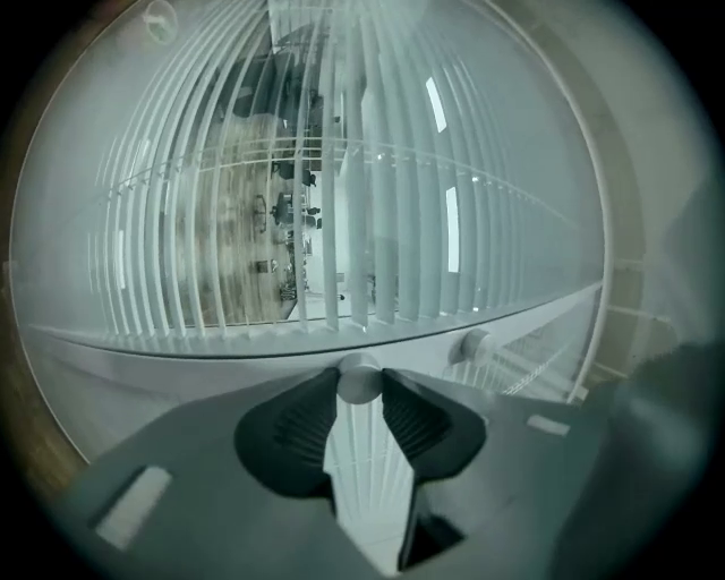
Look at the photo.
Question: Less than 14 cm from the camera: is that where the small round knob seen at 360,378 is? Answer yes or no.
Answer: yes

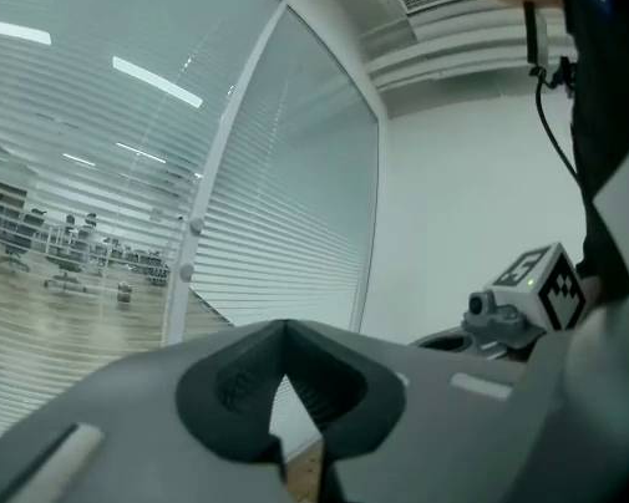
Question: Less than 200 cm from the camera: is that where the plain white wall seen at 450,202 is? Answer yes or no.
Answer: yes

